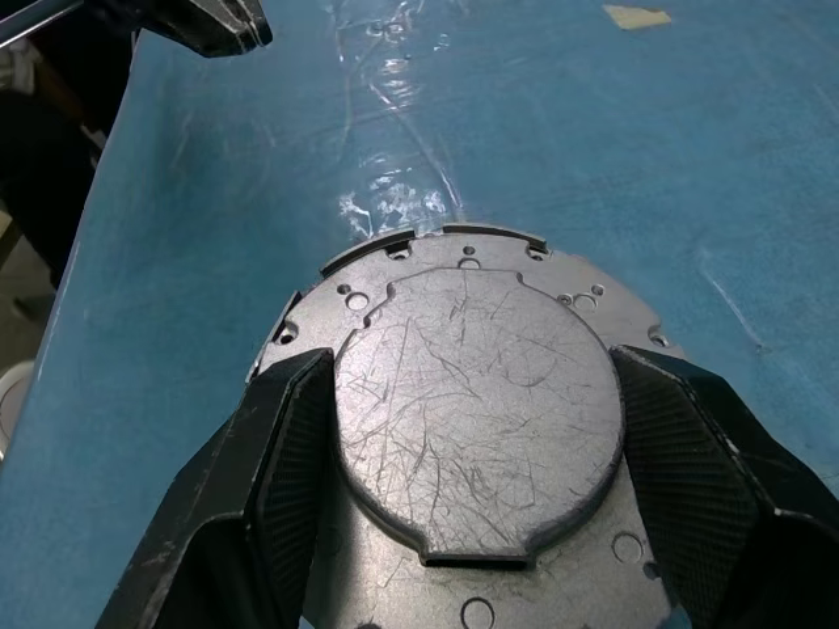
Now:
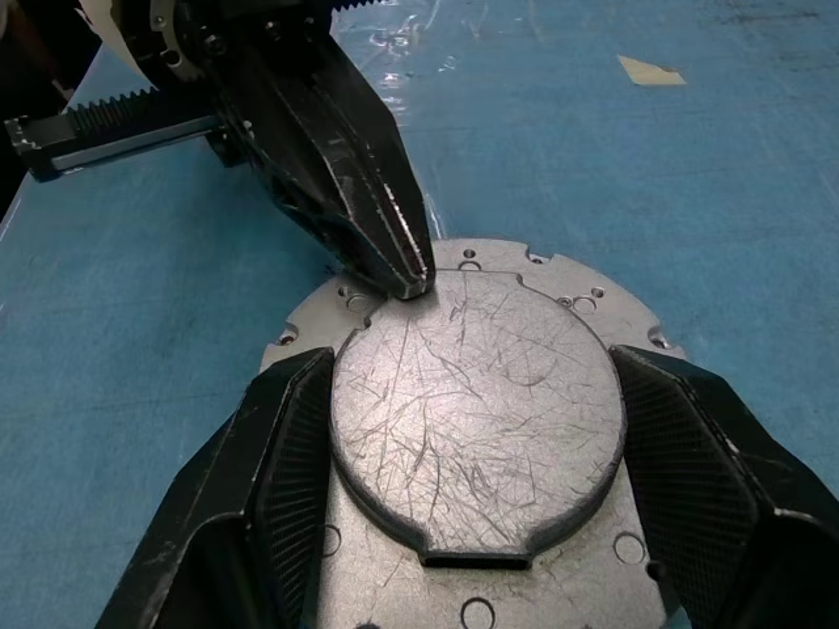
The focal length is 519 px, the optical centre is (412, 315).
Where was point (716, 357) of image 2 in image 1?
[722, 266]
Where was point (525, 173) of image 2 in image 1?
[525, 129]
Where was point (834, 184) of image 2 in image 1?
[829, 91]
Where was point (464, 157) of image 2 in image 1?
[467, 124]
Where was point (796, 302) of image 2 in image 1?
[797, 206]
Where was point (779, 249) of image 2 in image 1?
[777, 161]
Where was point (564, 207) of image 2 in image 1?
[565, 154]
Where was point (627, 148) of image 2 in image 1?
[620, 91]
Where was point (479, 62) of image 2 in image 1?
[470, 35]
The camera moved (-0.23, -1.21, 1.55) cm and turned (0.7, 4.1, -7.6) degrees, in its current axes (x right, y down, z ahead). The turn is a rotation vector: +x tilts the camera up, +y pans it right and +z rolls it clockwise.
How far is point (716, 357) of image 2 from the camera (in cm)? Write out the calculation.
In image 1: (722, 266)
Lens distortion: small
Without the rotation = (722, 266) rotated by (-0.7, -4.1, 7.6) degrees = (677, 312)
Disparity in y = 312 - 357 = -45 px
Pixels from centre = 312 - 315 = -3 px
Depth = (focal length × move down - pixels from centre × move ahead) / disparity = (519 × (-1.21) - (-3) × 1.55) / (-45) = (-627.99 - (-4.65)) / (-45) = -623.34 / (-45) = 13.9 cm
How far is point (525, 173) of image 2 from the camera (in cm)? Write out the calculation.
In image 1: (525, 129)
Lens distortion: small
Without the rotation = (525, 129) rotated by (-0.7, -4.1, 7.6) degrees = (509, 153)
Disparity in y = 153 - 173 = -20 px
Pixels from centre = 153 - 315 = -162 px
Depth = (focal length × move down - pixels from centre × move ahead) / disparity = (519 × (-1.21) - (-162) × 1.55) / (-20) = (-627.99 - (-251.1)) / (-20) = -376.89 / (-20) = 18.8 cm
